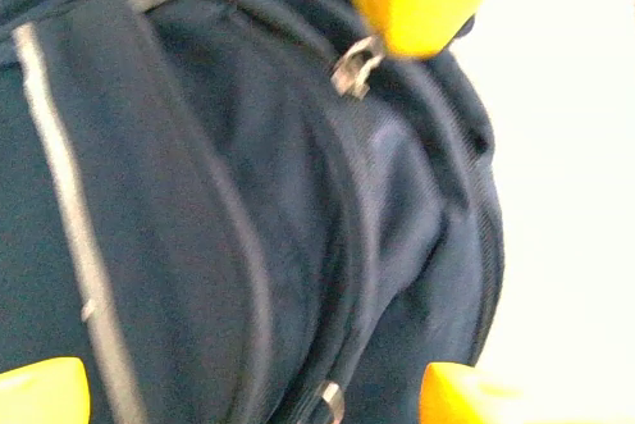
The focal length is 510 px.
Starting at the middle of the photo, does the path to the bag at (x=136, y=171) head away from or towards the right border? Away from.
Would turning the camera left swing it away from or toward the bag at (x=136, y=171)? Toward.
